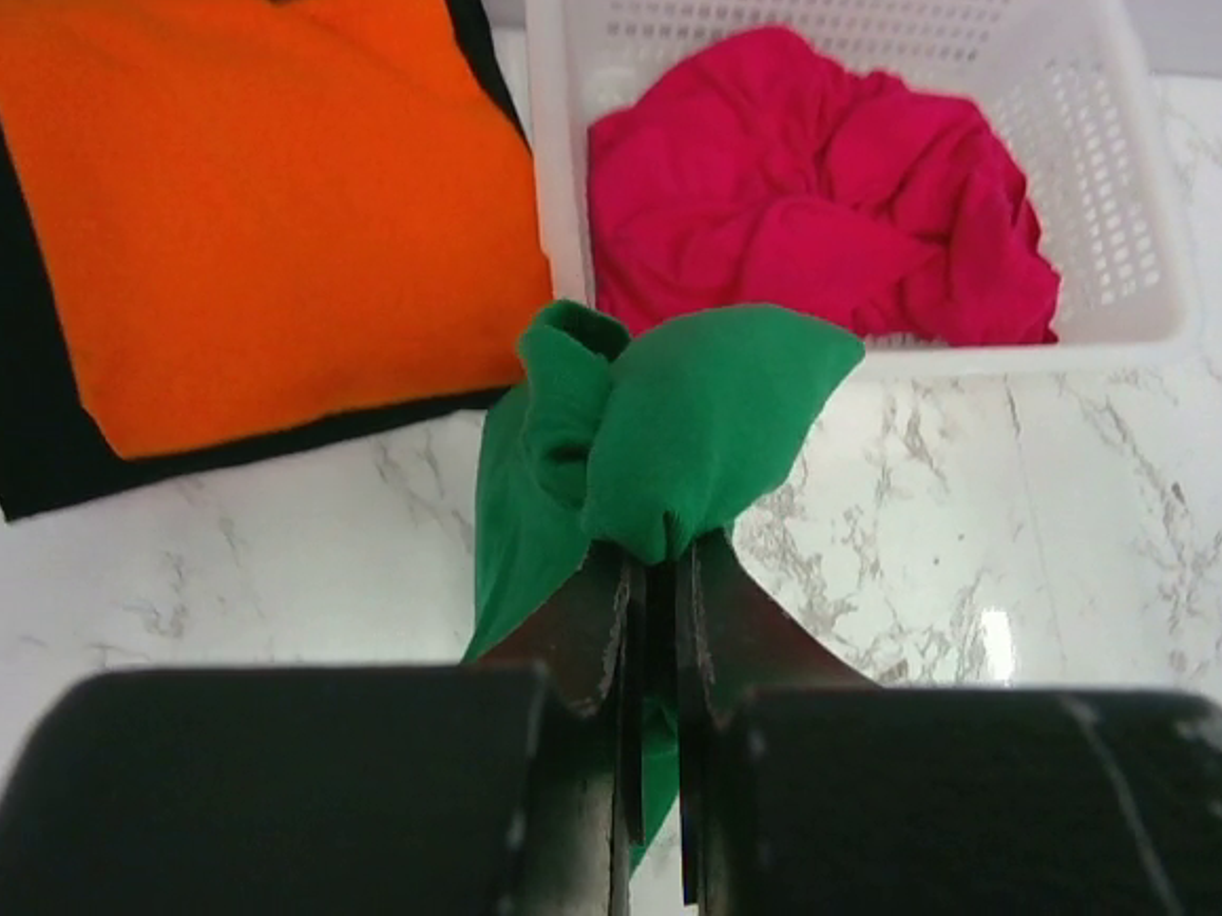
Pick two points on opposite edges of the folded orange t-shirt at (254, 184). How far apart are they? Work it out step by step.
True size ≈ 20.2 cm
Edge pixels: (34, 230), (516, 131)
Size in the image = sqrt((516 - 34)^2 + (230 - 131)^2) = 492 px
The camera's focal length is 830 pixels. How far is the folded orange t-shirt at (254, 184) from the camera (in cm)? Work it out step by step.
Distance = focal length * true size / size in the image = 830 * 20.2 / 492 = 34.1 cm
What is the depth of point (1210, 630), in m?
0.51
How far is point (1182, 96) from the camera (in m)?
0.63
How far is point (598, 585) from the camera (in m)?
0.10
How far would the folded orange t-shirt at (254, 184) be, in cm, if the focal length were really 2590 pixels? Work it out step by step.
Distance = focal length * true size / size in the image = 2590 * 20.2 / 492 = 106.3 cm
